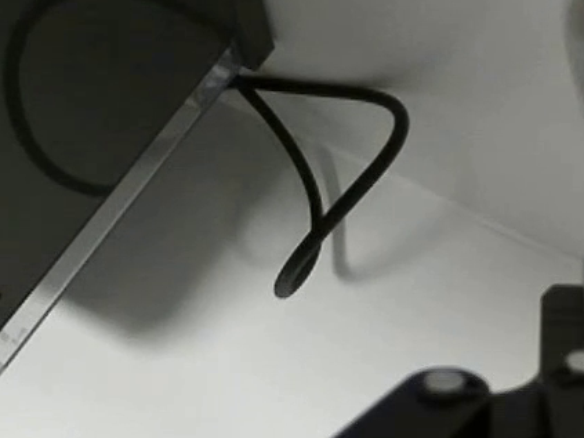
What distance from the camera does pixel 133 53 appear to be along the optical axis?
404 mm

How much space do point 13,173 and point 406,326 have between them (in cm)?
23.1

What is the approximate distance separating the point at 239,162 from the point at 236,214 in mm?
34

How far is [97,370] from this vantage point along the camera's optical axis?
538mm

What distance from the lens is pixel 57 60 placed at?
1.204ft

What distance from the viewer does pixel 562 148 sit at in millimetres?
432

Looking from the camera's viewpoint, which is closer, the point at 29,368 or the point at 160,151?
the point at 160,151

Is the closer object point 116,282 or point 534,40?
point 534,40

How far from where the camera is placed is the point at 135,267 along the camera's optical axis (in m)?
0.561

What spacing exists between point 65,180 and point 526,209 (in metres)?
0.238

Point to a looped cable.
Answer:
[330, 166]

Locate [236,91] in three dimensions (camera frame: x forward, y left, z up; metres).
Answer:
(0.583, 0.031, 0.077)

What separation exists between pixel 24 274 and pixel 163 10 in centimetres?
12.2

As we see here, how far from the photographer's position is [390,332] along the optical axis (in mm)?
516

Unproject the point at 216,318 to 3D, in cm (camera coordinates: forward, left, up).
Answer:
(53.8, 4.0, -5.5)

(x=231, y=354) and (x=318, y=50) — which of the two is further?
(x=231, y=354)

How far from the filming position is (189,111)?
1.539 ft

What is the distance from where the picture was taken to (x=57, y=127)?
38.4cm
